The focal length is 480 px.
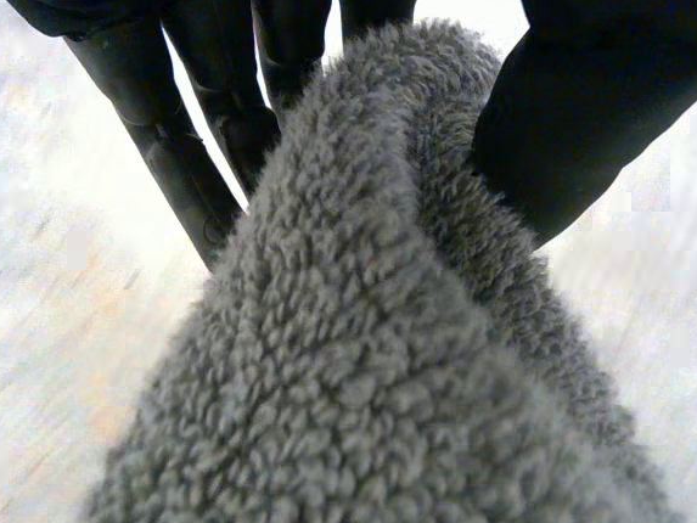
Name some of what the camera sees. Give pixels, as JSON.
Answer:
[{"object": "grey fleece cloth", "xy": [371, 381]}]

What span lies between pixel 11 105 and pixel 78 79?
0.316ft

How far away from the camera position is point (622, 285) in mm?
614

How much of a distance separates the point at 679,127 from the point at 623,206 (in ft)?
0.717

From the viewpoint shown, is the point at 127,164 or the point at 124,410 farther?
the point at 127,164

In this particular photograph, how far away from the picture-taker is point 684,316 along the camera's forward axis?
0.597 m

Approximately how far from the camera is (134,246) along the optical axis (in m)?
0.593

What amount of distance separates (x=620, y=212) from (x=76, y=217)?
0.737 m

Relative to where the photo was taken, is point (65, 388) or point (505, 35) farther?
point (505, 35)

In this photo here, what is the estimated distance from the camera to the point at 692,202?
69.1cm

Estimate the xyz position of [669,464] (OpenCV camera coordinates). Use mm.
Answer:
(354, 223, 507)

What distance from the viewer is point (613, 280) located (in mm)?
617

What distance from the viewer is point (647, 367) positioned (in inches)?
22.03

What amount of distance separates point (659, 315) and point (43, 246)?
77.5 cm

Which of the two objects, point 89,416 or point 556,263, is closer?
point 89,416

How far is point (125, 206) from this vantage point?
2.036 feet

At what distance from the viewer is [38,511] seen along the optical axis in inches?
17.76

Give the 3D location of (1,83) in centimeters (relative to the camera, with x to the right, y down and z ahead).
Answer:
(-50.4, -25.9, 70.9)
